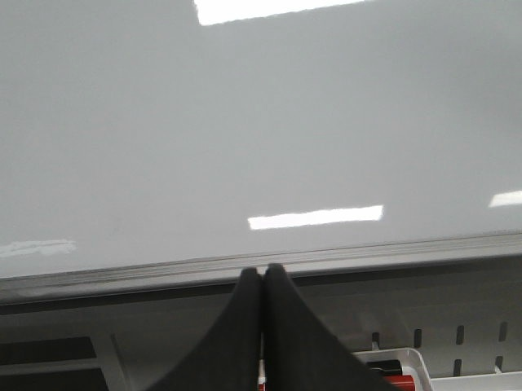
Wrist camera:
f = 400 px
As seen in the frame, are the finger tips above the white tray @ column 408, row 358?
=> Yes.
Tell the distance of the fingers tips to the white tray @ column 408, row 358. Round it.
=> 33 centimeters from the fingertips.
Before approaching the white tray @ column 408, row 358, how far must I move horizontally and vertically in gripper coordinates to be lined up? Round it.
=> The gripper should go 14 centimeters right and 22 centimeters down.
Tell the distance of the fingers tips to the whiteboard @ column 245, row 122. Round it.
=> 23 centimeters from the fingertips.
